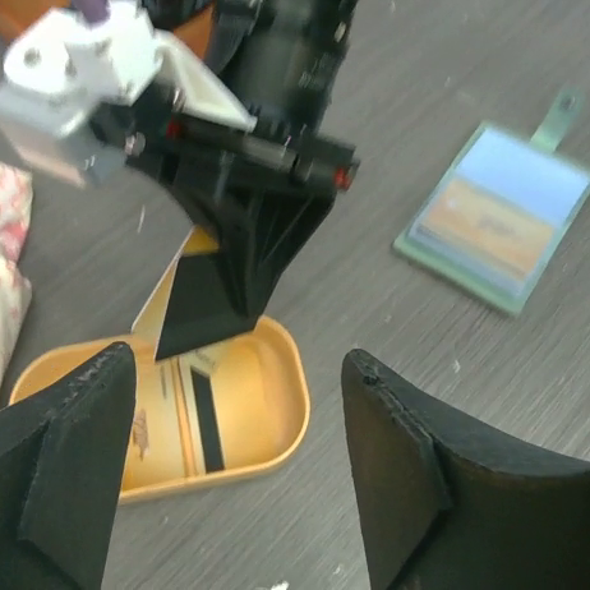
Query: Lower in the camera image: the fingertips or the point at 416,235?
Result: The fingertips
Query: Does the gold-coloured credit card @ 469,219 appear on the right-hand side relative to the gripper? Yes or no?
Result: Yes
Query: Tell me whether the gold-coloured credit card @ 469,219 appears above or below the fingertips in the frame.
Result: Above
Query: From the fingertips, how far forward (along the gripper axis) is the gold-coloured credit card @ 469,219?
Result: 22.8 cm
